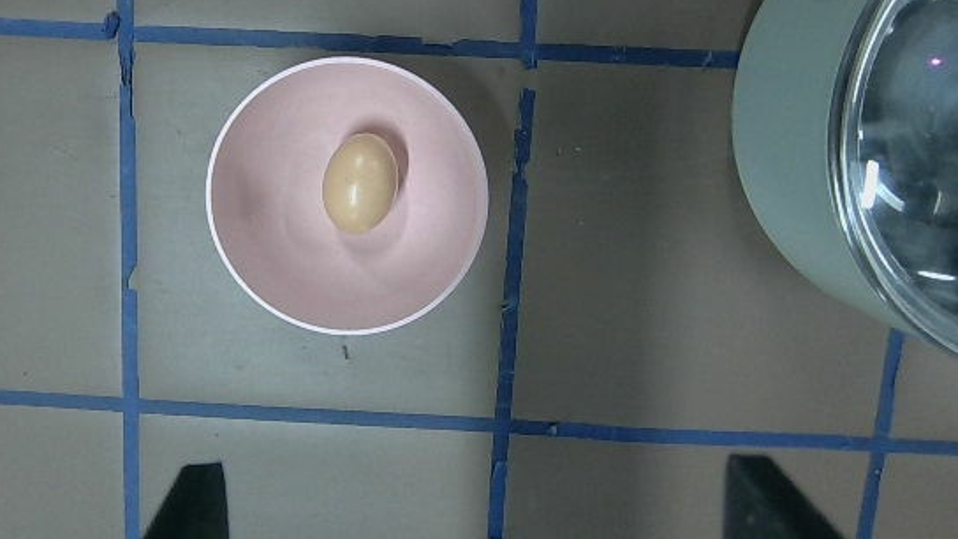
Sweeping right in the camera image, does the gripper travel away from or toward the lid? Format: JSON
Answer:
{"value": "toward"}
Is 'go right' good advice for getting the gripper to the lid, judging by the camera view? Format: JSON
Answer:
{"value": "yes"}
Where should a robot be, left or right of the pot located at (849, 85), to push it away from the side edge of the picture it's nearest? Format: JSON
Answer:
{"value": "right"}
